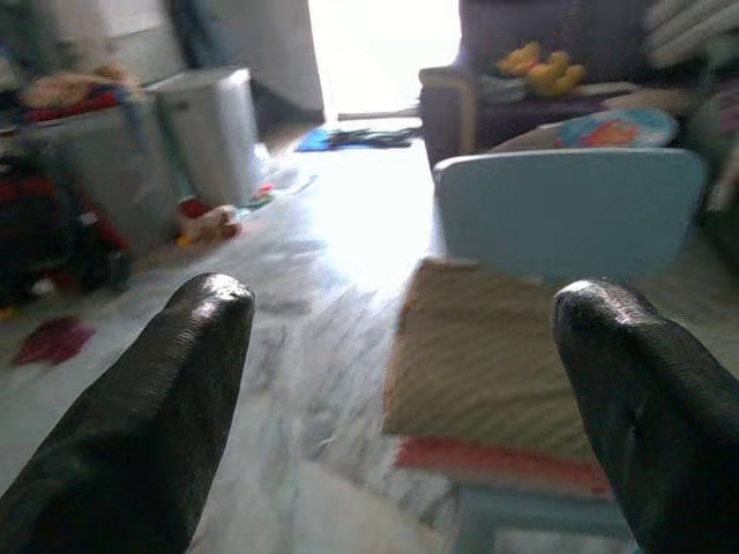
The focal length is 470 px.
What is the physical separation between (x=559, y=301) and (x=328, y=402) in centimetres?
112.1

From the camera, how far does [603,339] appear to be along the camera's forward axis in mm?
82

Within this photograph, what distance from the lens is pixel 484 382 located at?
637mm

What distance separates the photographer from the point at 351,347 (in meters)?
1.31

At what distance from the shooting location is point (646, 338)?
0.07 meters

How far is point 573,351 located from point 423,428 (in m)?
0.57

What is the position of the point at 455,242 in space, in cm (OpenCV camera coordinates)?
(12.7, -5.4, 74.3)

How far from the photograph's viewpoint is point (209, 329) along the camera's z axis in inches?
3.03

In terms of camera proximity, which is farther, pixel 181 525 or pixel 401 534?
pixel 401 534

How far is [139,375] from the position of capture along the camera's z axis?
0.07 meters

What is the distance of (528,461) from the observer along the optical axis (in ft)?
1.97

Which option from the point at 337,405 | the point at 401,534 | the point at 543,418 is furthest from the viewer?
the point at 337,405

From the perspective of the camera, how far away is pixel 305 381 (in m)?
1.23

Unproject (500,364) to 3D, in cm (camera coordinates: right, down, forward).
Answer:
(17.4, 12.0, 65.5)

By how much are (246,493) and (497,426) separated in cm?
62.6

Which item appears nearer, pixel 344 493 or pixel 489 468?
pixel 489 468

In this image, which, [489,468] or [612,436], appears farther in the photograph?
[489,468]

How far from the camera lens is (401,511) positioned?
3.026ft

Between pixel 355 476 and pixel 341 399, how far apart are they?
212 millimetres

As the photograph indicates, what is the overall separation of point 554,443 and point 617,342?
572 millimetres

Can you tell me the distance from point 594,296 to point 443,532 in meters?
0.93

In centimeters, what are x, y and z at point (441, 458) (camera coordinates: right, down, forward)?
(9.0, 24.4, 63.4)

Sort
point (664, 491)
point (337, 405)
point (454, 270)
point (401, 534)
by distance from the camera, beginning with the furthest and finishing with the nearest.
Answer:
point (337, 405) → point (401, 534) → point (454, 270) → point (664, 491)
